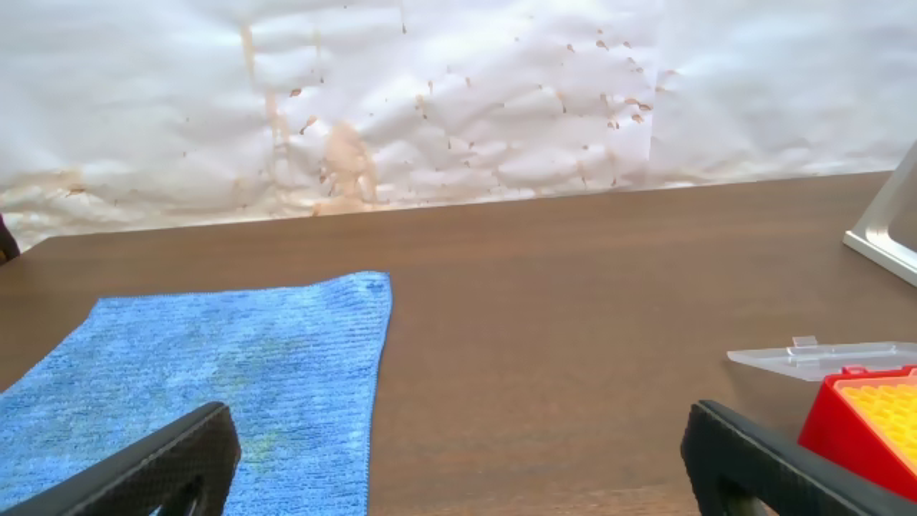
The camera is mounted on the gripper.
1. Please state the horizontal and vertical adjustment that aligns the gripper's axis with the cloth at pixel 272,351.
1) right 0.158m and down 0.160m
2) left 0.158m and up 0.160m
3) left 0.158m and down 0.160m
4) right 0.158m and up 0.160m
3) left 0.158m and down 0.160m
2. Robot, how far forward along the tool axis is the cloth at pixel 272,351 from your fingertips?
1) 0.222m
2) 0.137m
1) 0.222m
